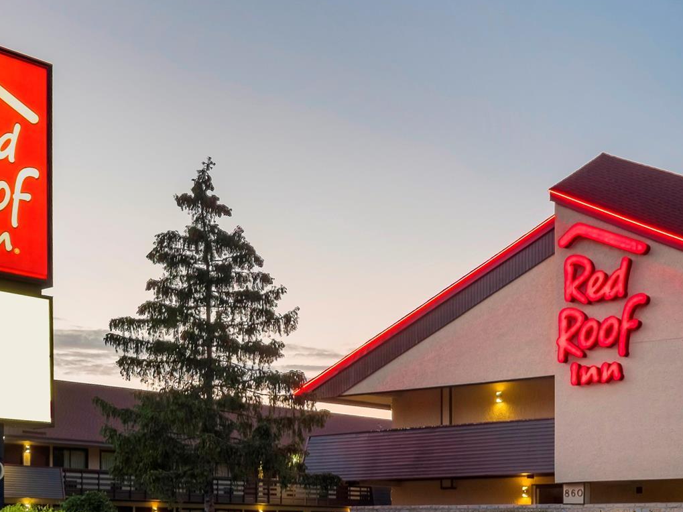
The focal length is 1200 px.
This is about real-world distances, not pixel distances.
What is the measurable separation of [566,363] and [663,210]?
18.3 feet

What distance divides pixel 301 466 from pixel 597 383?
41.9 feet

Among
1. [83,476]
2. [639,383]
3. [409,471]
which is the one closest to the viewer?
[639,383]

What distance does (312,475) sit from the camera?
42.9 meters

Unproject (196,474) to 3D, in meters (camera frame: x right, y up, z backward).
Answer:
(-4.95, -7.54, -41.84)

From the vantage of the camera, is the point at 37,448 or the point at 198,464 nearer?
the point at 198,464

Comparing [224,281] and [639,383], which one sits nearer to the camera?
[639,383]

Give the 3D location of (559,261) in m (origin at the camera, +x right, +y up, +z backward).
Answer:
(6.84, -0.16, -37.21)

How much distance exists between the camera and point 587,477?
1398 inches

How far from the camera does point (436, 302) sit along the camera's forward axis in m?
40.8

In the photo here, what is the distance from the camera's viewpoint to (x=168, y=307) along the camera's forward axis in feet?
140

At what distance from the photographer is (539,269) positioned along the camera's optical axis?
37976 millimetres

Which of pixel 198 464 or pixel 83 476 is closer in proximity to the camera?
pixel 198 464

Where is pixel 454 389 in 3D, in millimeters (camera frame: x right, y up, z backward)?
(3972, -4673, -41819)

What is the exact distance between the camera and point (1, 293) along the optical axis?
48.3 feet

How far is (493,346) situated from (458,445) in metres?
3.55

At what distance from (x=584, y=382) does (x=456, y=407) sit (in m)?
7.27

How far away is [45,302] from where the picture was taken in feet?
50.1

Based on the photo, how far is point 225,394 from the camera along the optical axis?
42.9 m

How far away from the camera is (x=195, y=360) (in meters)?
42.4

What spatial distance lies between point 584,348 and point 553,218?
449cm

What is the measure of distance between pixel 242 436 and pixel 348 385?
4.25 m

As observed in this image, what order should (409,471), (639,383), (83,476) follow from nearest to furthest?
1. (639,383)
2. (409,471)
3. (83,476)
